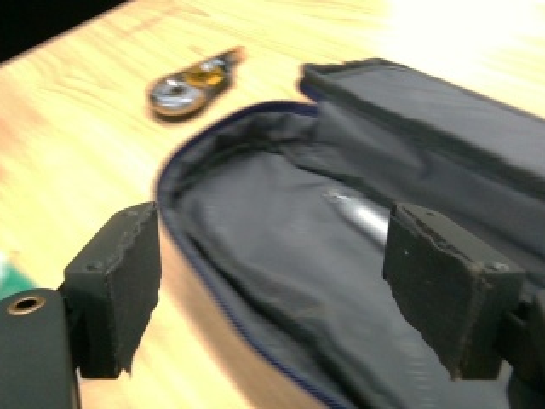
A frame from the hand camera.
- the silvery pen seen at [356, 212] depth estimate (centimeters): 20.2
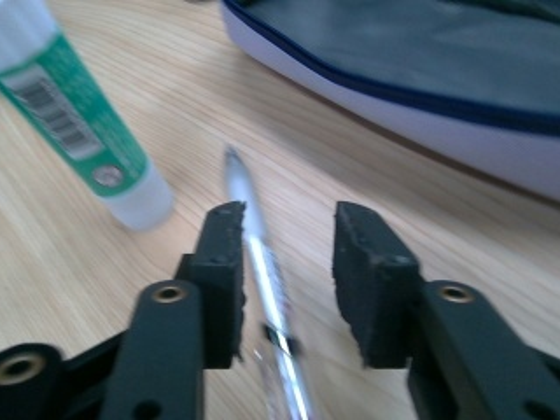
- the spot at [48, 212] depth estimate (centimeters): 17.8
